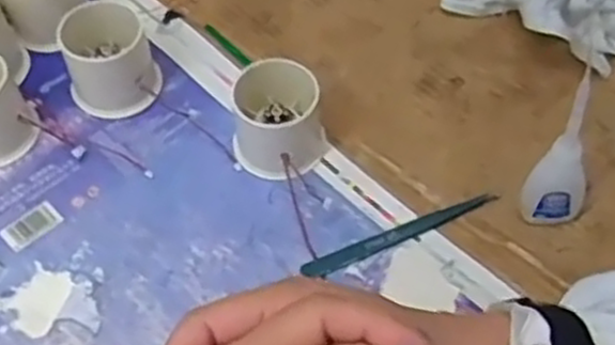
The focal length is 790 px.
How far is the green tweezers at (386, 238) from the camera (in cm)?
46.8
